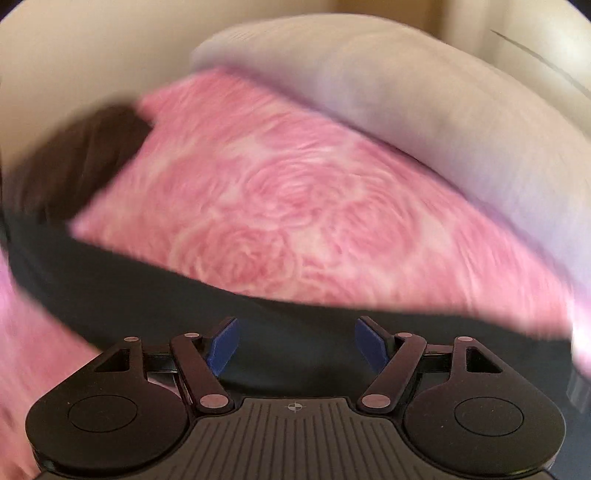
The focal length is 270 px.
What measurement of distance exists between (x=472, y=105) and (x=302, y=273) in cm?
31.4

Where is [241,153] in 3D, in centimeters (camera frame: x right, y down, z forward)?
(-7.3, -13.6, 34.8)

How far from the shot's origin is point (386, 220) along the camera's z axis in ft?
0.935

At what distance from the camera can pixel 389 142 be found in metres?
0.351

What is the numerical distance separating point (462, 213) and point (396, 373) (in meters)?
0.304

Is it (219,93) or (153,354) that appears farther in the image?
(219,93)

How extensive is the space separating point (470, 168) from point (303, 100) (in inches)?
11.60

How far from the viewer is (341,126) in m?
0.389

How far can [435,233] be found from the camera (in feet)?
0.905

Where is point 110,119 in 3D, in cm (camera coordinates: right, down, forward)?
(-32.8, -24.0, 35.9)

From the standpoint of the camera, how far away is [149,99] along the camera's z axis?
451 millimetres

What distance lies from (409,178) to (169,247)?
0.302m

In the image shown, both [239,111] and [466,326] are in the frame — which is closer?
[466,326]

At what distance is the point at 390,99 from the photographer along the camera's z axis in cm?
31.5

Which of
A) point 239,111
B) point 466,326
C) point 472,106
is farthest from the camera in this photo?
point 239,111

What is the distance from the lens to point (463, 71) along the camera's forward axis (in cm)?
31.0

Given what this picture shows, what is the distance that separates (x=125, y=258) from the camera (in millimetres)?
245

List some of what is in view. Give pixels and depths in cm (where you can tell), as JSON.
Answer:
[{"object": "bedspread", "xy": [295, 206], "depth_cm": 29.3}, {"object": "beige wall", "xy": [92, 55]}, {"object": "pale lilac pillow", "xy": [406, 96], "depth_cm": 30.1}, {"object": "dark garment", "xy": [295, 332]}]
